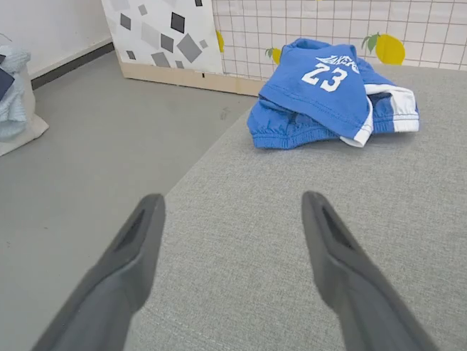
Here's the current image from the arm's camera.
The garment at (329, 100) has a depth from the camera of 0.371 m.
To fit around the garment at (329, 100), the fingers should spread 0.161 m.
